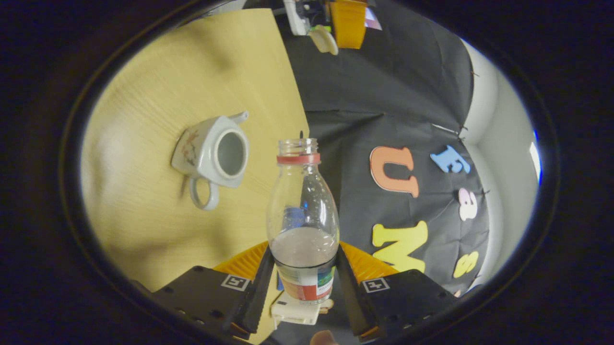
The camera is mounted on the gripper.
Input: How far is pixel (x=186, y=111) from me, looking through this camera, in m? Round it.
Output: 0.12 meters.
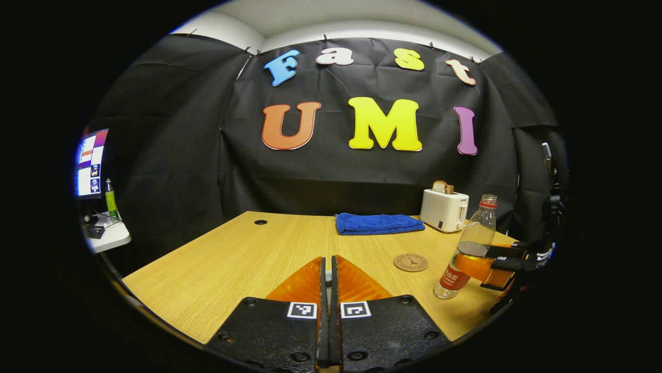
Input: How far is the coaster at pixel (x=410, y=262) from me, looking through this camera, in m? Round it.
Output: 0.33 meters.
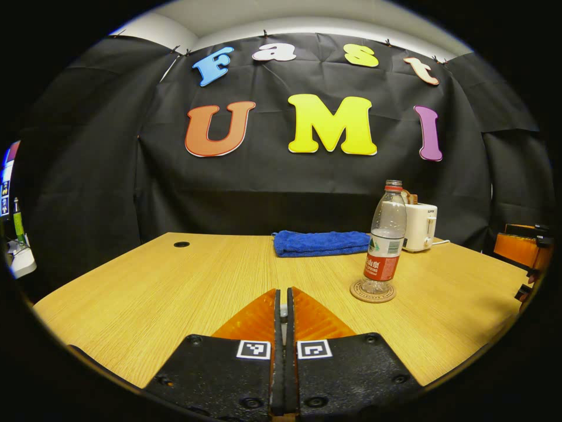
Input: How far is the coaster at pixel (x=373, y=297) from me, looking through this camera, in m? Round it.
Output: 0.25 meters.
